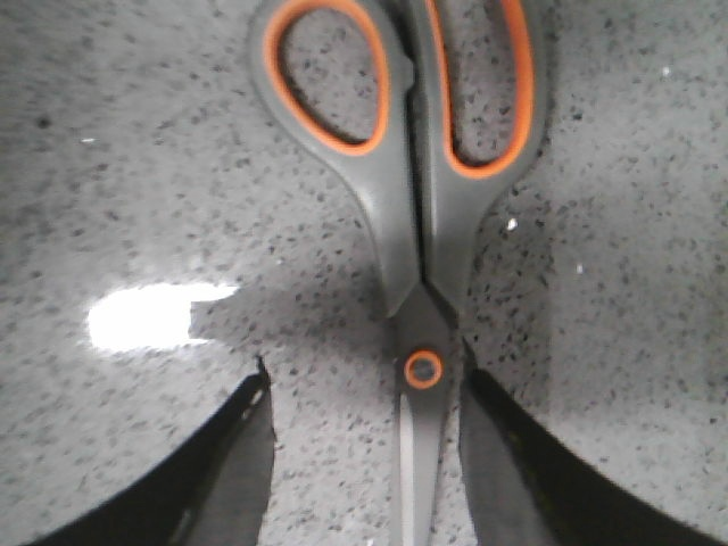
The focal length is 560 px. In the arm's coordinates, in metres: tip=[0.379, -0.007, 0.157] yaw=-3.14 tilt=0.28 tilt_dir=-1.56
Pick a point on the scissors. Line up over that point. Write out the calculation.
Scissors: pixel (400, 228)
Where the gripper would land: (370, 357)
Error right in the picture ≈ 0.009 m
Error up in the picture ≈ 0.038 m
Picture right, in the arm's axes = (cos(yaw), sin(yaw)) = (cos(-3.14), sin(-3.14)) = (-1.000, -0.002)
Picture up, in the arm's axes = (-sin(yaw), cos(yaw)) = (0.002, -1.000)
Move = error right × picture right + error up × picture up = 0.009 × (-1.000, -0.002) + 0.038 × (0.002, -1.000) = (-0.009, -0.038) m
New position = tip + move = (0.379, -0.007) + (-0.009, -0.038) = (0.370, -0.045) m
Distance to move = √((-0.009)² + (-0.038)²) = 0.039 m
Already lined up (within 0.02 m)? 0.039 ≥ 0.02, so no
